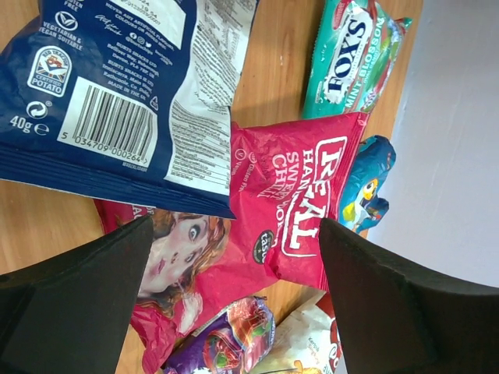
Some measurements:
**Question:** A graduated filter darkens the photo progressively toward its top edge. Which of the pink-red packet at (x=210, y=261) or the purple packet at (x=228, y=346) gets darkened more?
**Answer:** The pink-red packet

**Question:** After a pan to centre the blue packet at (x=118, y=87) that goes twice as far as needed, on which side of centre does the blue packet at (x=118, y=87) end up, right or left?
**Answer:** Right

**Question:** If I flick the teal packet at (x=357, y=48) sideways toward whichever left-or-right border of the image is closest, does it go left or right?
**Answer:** Right

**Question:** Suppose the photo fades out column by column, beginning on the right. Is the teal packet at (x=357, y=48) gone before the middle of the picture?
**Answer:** Yes

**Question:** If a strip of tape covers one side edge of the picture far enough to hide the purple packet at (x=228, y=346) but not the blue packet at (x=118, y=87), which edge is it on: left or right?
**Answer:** Right

